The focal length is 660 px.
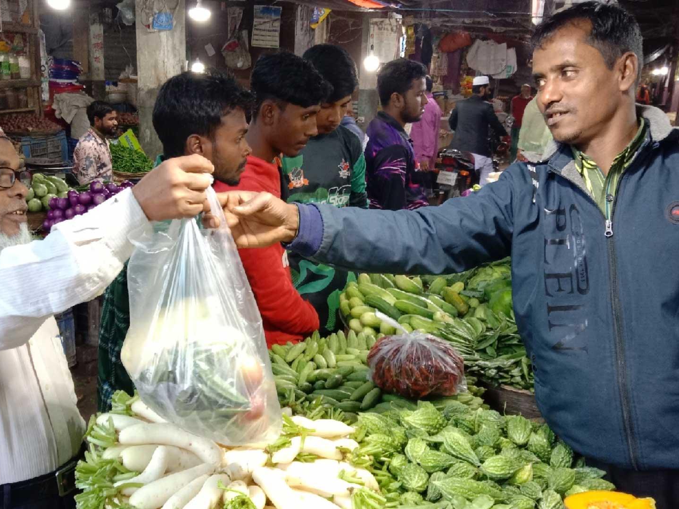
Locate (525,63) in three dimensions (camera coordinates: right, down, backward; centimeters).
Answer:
(596, -613, -2154)

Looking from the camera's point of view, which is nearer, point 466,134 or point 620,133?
point 620,133

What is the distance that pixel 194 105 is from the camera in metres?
2.55

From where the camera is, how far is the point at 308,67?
3266 mm

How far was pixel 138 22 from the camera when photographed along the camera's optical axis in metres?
8.79

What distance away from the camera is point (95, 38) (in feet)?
41.5

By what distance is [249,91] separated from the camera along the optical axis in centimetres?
279

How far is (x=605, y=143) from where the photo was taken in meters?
1.94

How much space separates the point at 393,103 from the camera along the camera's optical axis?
550 cm

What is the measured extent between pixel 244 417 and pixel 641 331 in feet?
3.48

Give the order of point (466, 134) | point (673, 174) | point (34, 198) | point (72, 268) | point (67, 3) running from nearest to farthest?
point (72, 268), point (673, 174), point (34, 198), point (67, 3), point (466, 134)

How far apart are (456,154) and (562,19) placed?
9.52 meters

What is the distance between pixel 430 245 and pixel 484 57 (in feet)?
63.2

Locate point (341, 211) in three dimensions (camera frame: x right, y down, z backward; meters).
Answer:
(0.01, -0.13, -1.95)

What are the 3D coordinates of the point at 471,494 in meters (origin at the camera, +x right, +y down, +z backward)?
(0.36, 0.65, -1.82)

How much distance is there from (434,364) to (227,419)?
103cm

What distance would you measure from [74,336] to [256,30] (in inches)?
309

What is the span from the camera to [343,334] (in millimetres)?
3204

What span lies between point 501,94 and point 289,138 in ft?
66.7

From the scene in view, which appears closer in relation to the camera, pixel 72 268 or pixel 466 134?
pixel 72 268

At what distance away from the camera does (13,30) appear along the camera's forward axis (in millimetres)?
8706

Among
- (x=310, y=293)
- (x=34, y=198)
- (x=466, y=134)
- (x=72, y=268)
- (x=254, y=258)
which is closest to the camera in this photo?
(x=72, y=268)

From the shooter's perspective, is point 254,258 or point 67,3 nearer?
point 254,258
